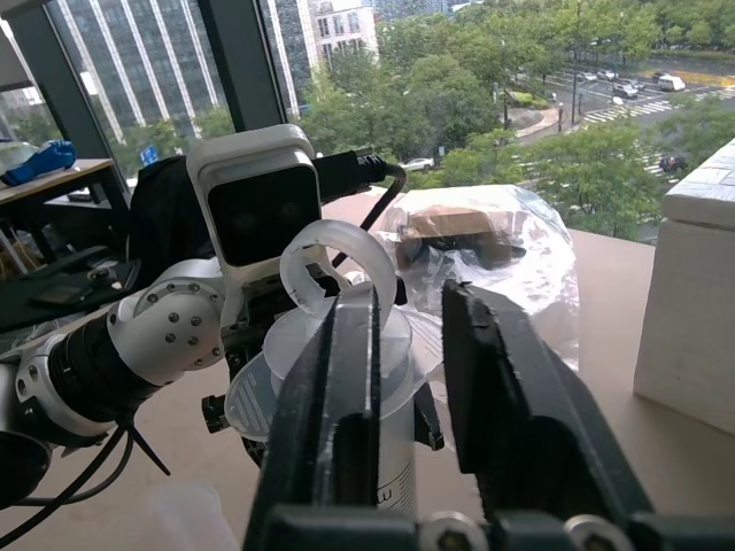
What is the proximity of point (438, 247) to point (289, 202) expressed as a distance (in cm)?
38.1

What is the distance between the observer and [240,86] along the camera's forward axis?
0.926 metres

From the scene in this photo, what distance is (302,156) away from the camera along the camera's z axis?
0.575 feet

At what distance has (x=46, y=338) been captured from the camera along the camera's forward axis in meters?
0.276

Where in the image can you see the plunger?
(341, 268)

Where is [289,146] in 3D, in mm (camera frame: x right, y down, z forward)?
(-28, -51, 178)

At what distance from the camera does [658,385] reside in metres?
0.337

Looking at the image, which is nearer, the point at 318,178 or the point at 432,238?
the point at 318,178

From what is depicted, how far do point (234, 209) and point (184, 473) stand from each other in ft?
1.027

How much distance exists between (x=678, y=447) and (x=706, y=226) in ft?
0.524

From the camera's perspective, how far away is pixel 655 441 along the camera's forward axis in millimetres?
328

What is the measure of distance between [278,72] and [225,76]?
11.0 cm

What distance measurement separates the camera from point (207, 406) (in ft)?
0.579

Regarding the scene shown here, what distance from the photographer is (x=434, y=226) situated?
54.3 centimetres

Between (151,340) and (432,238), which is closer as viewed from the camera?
(151,340)

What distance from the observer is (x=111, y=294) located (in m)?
0.892

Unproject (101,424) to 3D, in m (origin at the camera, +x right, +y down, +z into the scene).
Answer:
(-0.156, 0.088, 0.272)

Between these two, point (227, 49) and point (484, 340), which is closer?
point (484, 340)
